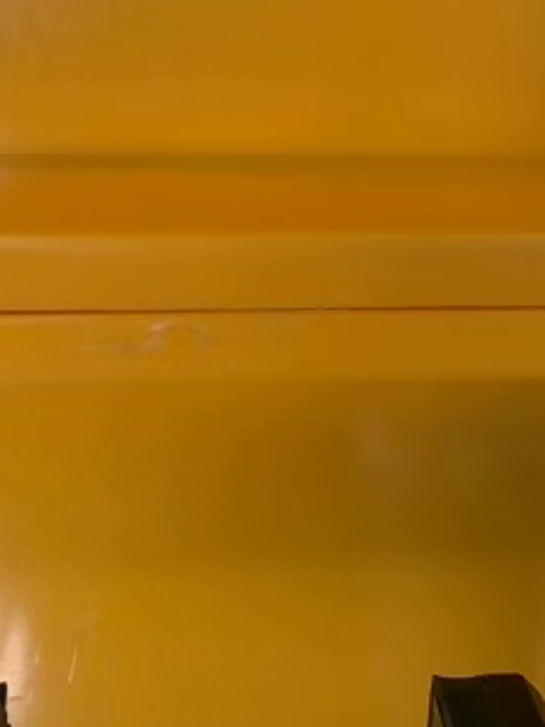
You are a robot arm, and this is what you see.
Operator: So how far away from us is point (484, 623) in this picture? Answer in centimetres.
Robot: It's roughly 29.7 centimetres from the lens.
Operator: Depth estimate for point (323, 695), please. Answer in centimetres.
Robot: That's 29.8 centimetres.
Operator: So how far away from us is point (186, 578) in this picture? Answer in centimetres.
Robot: That's 27.6 centimetres.
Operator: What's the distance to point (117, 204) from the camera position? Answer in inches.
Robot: Roughly 7.6 inches.
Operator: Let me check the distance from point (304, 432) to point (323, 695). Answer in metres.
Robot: Around 0.090 metres, point to point.
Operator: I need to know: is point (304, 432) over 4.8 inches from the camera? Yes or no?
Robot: Yes.
